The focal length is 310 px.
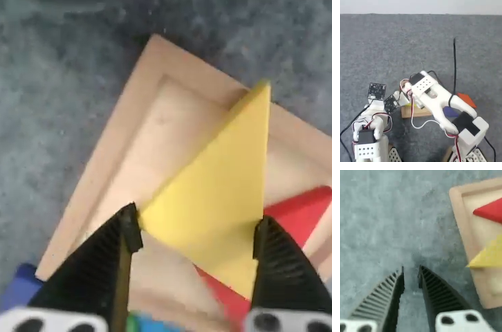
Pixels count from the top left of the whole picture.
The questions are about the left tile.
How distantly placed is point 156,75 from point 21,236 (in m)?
0.102

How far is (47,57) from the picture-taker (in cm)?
11.5

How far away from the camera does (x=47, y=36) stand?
0.112 m

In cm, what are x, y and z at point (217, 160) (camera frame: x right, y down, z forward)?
(1.8, -0.2, 10.6)

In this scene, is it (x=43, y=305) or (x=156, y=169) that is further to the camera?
(x=156, y=169)

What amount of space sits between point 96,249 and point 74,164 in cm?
4.8

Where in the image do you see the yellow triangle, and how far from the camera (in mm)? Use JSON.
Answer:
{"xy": [221, 172], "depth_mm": 108}

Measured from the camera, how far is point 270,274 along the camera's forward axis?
8.8 centimetres

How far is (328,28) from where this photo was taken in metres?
0.112

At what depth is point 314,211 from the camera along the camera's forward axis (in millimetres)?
134

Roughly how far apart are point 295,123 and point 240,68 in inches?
1.17

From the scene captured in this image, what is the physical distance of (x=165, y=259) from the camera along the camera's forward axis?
0.525 ft

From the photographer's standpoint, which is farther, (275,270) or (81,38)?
(81,38)

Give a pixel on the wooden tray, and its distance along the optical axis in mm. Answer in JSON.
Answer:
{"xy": [133, 94], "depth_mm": 112}

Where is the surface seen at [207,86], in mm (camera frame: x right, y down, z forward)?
(15, -28, 112)

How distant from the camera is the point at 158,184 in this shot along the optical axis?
0.449 ft

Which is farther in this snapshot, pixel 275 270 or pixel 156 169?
pixel 156 169

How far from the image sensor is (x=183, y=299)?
171mm
